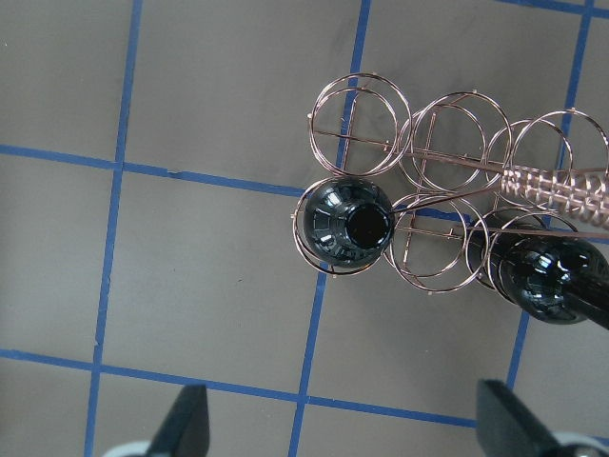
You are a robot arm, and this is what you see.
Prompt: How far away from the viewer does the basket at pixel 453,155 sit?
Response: roughly 19.1 in

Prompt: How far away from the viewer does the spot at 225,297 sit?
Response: roughly 20.0 in

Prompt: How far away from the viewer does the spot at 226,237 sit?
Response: roughly 19.7 in

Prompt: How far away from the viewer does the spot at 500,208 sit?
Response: roughly 18.9 in

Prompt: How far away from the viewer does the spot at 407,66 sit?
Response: roughly 18.8 in

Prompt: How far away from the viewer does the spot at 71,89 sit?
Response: roughly 19.0 in

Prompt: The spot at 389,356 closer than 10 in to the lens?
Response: no

